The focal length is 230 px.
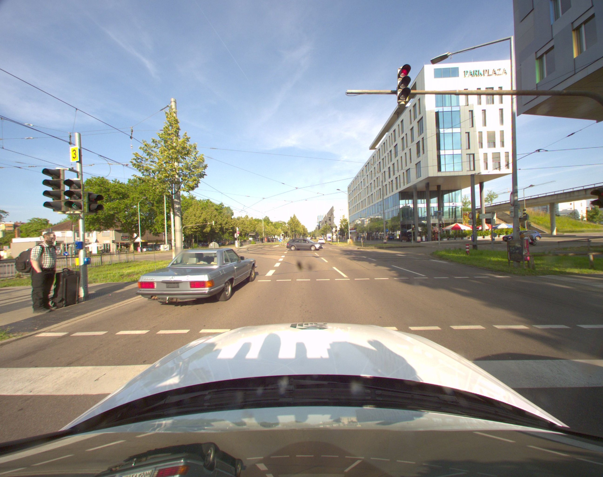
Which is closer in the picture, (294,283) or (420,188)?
(294,283)

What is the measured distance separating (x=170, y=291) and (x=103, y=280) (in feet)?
22.8

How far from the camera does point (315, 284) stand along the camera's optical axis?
7303mm

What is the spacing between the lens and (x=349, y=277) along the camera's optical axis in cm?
835

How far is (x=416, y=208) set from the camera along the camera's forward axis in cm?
4207

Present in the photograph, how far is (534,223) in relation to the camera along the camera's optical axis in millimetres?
49165

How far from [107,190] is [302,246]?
40.7 metres

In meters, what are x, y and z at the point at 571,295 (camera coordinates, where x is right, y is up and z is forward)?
(6.53, -1.41, 5.55)

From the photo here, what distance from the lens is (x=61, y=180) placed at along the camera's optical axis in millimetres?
5849

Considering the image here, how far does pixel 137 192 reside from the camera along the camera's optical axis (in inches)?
1835

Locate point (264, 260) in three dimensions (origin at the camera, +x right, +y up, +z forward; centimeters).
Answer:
(-285, -161, 1550)

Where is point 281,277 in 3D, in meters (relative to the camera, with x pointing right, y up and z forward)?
(-0.90, -1.52, 8.49)

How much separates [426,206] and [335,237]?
22.2 meters

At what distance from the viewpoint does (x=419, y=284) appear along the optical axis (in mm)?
7052

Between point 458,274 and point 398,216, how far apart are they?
43.7m

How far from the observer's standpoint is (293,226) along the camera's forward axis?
66710 mm

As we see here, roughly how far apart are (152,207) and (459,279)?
203ft

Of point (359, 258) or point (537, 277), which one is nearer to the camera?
point (537, 277)

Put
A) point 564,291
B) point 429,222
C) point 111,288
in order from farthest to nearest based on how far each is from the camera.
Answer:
point 429,222 > point 111,288 > point 564,291

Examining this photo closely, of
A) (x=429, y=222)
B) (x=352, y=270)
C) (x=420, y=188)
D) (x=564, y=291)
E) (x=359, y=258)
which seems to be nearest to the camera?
(x=564, y=291)

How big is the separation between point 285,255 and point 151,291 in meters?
14.9

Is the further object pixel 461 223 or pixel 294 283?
pixel 461 223

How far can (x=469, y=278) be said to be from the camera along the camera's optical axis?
7.74m
